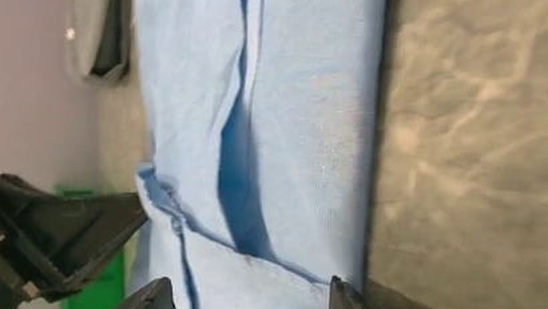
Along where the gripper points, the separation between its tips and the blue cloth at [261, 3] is 88 millimetres.
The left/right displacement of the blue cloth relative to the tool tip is 3 millimetres to the right.
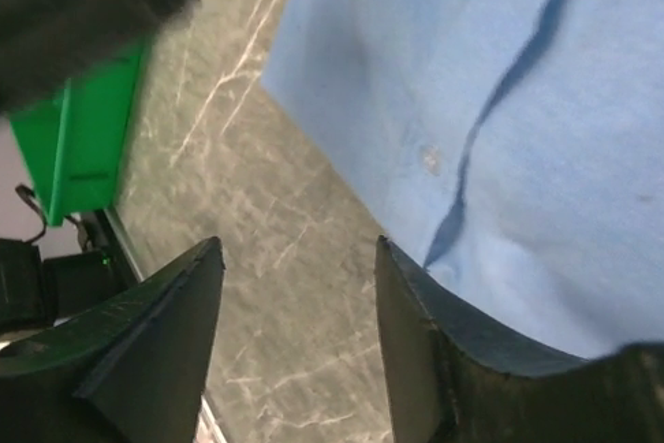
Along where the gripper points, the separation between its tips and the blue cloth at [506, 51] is 77 millimetres.
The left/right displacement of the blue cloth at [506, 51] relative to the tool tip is 72 millimetres to the right.
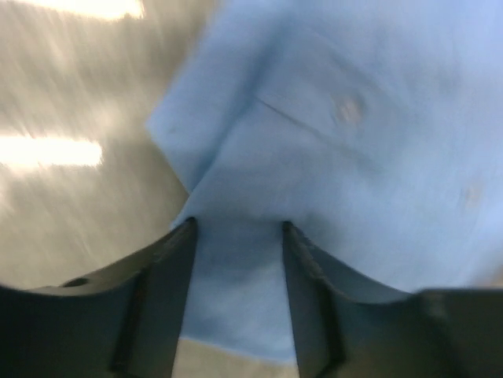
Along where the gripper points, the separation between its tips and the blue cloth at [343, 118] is 32 millimetres.
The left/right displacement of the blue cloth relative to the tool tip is 47 millimetres to the right.
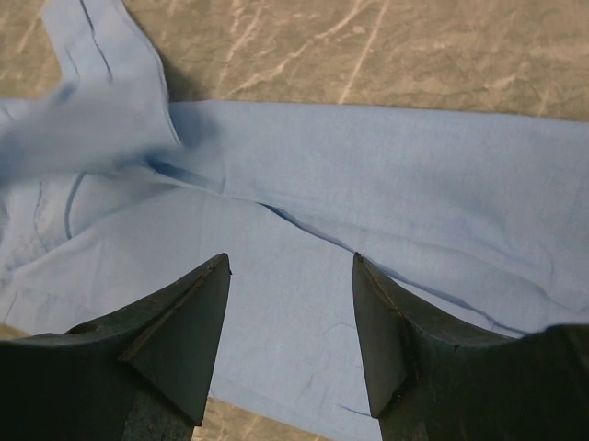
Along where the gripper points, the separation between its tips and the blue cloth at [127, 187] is 168 millimetres.
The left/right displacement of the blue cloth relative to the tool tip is 168 millimetres to the left.
